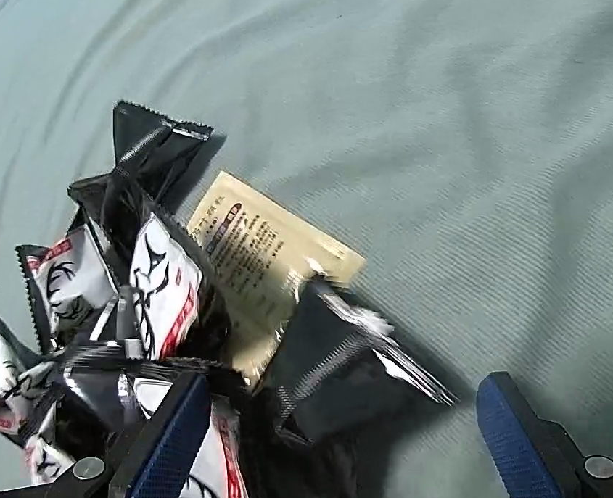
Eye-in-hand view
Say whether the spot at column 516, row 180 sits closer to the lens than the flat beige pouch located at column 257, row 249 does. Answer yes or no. Yes.
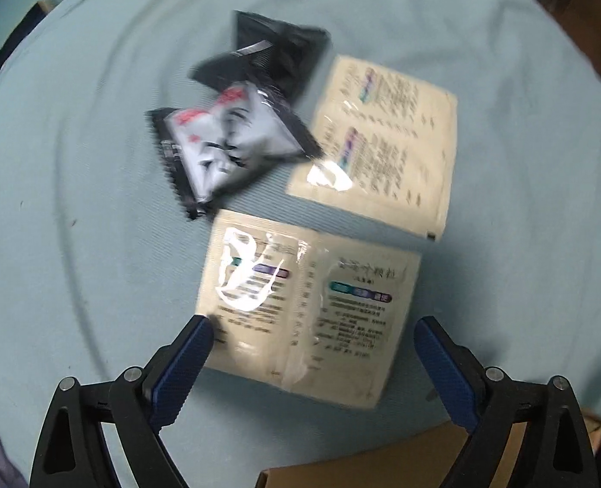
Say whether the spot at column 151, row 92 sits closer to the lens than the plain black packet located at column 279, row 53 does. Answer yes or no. No.
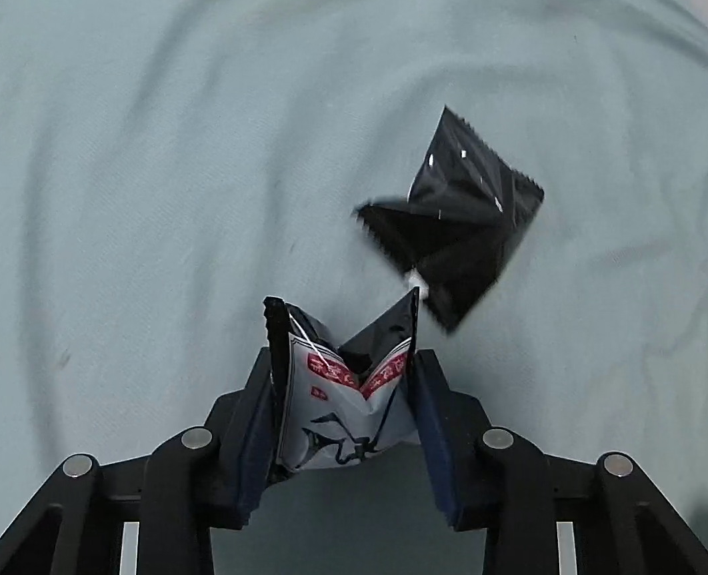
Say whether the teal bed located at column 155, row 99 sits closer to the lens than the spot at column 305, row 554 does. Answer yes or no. No.
